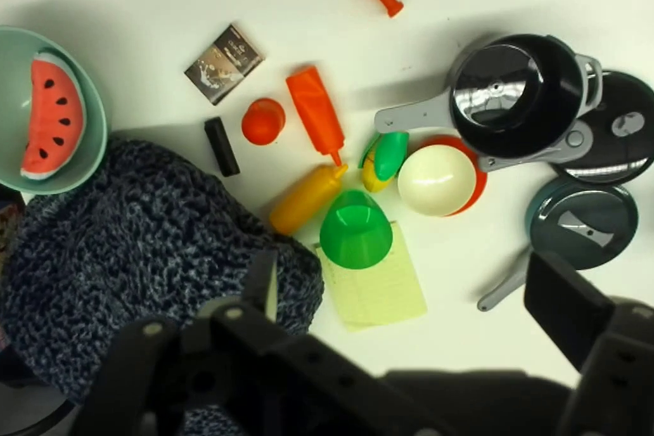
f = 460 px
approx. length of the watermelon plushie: 113 mm.
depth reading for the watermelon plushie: 485 mm.
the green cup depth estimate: 536 mm.
